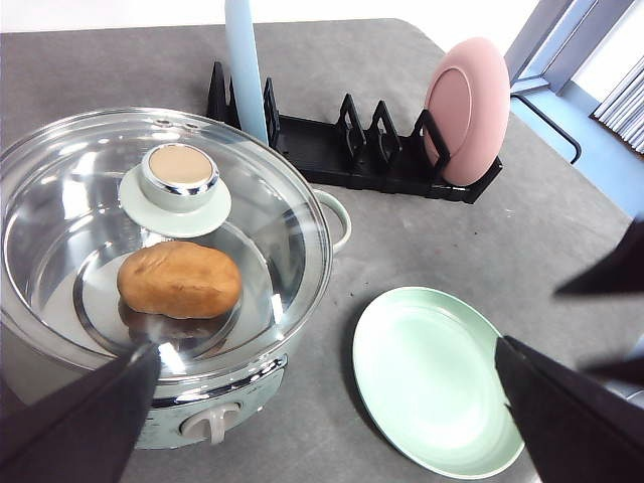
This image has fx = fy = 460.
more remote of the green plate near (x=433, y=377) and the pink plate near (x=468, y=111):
the pink plate
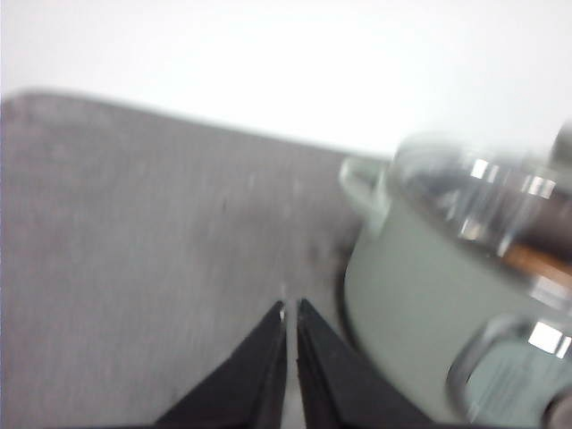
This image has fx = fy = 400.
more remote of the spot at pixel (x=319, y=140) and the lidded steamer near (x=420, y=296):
the spot at pixel (x=319, y=140)
